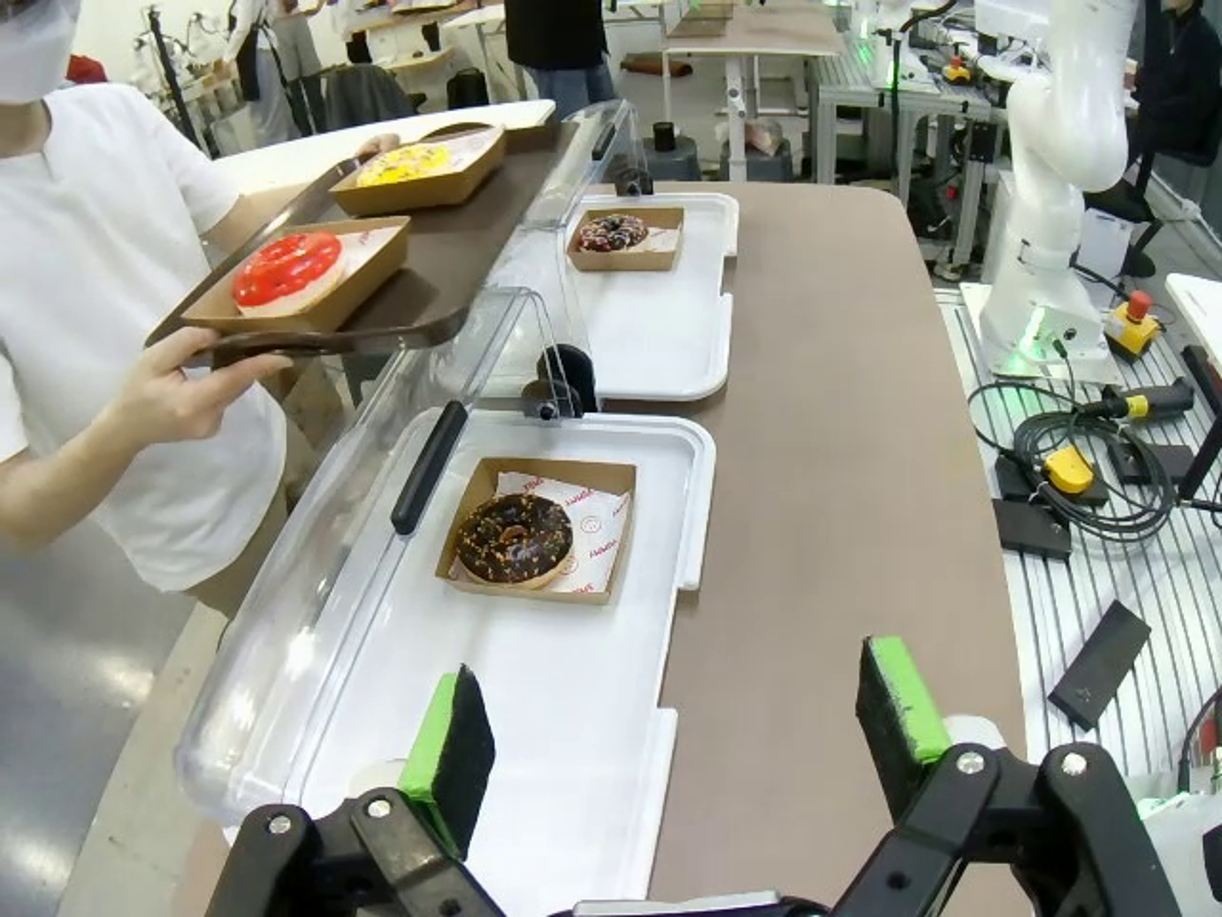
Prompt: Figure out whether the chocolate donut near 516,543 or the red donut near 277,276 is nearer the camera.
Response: The red donut, I think.

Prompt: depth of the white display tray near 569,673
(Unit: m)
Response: About 0.48 metres.

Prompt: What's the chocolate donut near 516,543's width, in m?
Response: It's about 0.09 metres across.

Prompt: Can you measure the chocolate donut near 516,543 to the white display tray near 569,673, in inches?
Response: My estimate is 5 inches.

